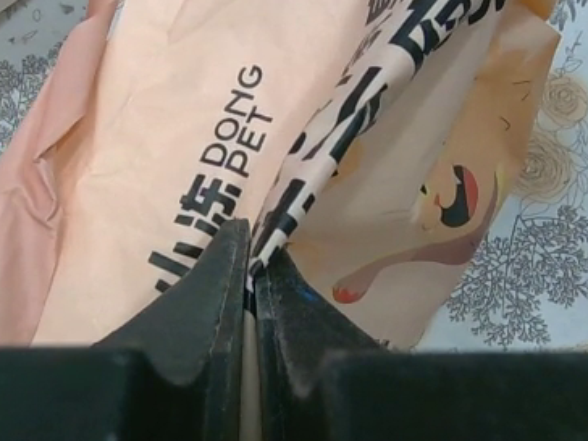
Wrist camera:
Next: depth of point x=351, y=191 minus depth of point x=247, y=277.
About 44 mm.
Please identify which of point x=25, y=50 and point x=83, y=260 is nearest the camera.
Point x=83, y=260.
Give me the depth of point x=398, y=20.
About 134 mm.
Is the distance from the camera to point x=189, y=317 greater than the distance to point x=312, y=91?
No.
